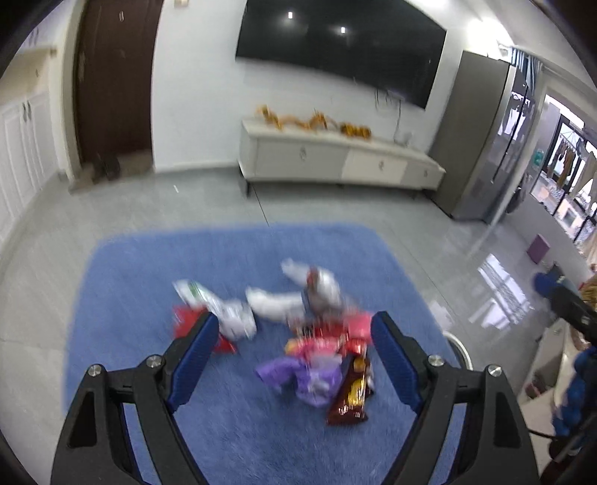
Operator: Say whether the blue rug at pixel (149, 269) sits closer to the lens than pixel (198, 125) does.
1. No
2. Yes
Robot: 2.
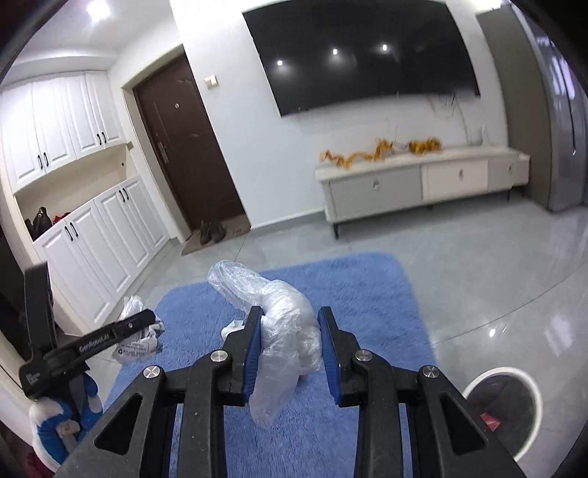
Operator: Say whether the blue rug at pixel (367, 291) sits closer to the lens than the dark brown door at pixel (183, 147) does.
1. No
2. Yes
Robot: 2.
